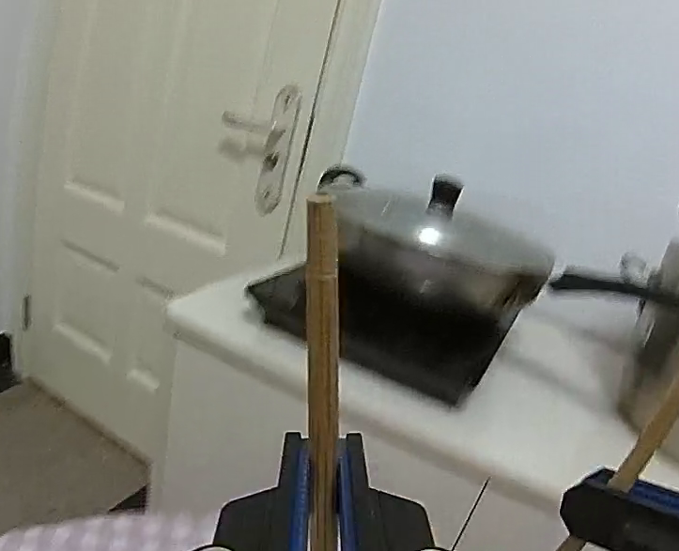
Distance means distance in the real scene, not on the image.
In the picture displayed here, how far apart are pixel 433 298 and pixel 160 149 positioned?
83.6 centimetres

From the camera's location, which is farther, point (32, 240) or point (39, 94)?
point (32, 240)

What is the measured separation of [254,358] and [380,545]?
0.537 metres

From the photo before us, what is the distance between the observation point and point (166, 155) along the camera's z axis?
1.236 metres

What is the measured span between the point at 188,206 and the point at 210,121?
19.7cm

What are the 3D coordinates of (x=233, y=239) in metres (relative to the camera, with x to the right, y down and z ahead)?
(-0.221, -0.076, 1.201)

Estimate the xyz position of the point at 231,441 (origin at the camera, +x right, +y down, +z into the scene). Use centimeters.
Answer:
(-12.5, 19.1, 64.5)

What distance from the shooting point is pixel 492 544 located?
530mm

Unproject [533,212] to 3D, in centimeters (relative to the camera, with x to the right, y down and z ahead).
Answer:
(32.2, -10.7, 92.6)

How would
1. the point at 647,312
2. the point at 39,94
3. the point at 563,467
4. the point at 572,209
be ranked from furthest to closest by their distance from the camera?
the point at 39,94 > the point at 572,209 > the point at 647,312 > the point at 563,467

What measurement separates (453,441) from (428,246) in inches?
8.06

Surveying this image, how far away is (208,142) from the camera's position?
1180mm

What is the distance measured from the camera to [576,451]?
0.569m

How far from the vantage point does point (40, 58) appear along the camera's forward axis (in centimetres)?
135.4

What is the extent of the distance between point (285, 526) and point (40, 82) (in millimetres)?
1617

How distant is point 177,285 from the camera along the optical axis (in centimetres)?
129.8

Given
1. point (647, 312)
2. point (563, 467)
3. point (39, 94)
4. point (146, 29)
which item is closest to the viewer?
point (563, 467)

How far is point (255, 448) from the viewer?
63.2 cm

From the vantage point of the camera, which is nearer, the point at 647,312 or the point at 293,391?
the point at 293,391

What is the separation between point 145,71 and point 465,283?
3.128 ft

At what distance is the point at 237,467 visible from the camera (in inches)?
25.63

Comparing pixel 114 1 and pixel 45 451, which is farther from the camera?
pixel 45 451

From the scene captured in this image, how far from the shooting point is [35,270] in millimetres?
1535
